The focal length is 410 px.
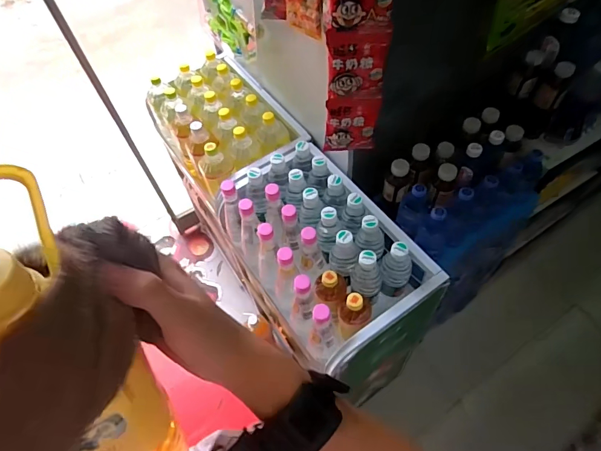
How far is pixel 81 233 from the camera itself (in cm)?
21.7

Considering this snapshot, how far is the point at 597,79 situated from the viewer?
3.306 ft

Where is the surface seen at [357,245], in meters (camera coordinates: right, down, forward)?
(0.121, 0.042, 0.865)

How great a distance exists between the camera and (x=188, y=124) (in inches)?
41.91

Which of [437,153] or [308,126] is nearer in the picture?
[437,153]

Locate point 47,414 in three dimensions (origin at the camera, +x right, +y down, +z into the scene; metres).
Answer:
(-0.104, 0.077, 0.166)

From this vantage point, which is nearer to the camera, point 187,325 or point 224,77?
point 187,325

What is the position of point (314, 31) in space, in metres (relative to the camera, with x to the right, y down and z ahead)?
(0.025, -0.356, 0.744)

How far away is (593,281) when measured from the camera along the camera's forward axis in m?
1.51

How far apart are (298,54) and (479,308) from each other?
123.0cm

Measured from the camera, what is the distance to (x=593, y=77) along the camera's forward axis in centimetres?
101.1

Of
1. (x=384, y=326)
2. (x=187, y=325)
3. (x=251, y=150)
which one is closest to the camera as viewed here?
(x=187, y=325)

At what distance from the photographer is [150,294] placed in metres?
0.23

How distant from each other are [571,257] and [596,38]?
857 millimetres

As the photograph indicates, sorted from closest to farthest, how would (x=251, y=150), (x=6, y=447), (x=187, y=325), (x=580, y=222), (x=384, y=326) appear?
(x=6, y=447) < (x=187, y=325) < (x=384, y=326) < (x=251, y=150) < (x=580, y=222)

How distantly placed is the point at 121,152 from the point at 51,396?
7.820ft

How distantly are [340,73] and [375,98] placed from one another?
9.7 cm

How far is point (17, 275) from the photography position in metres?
0.17

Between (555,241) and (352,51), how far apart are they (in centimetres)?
131.5

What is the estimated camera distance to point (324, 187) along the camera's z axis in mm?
919

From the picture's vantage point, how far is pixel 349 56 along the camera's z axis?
0.68m

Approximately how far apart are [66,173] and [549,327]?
2.29 meters

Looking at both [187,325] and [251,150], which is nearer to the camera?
[187,325]
